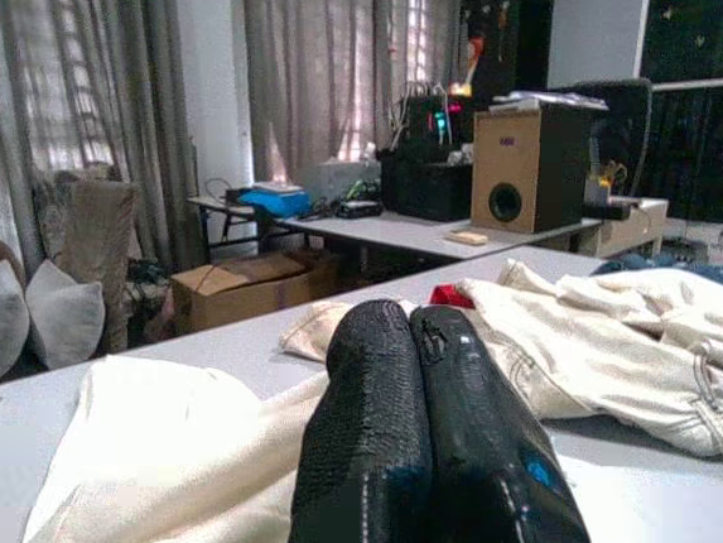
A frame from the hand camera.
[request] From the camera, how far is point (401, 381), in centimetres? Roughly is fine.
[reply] 7 cm
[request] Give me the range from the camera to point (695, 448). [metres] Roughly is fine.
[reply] 0.45 m
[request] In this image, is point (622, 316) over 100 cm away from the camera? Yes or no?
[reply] no
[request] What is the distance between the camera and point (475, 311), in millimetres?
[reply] 651 mm
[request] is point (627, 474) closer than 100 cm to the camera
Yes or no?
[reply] yes
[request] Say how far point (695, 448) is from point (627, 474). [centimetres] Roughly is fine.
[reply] 7 cm
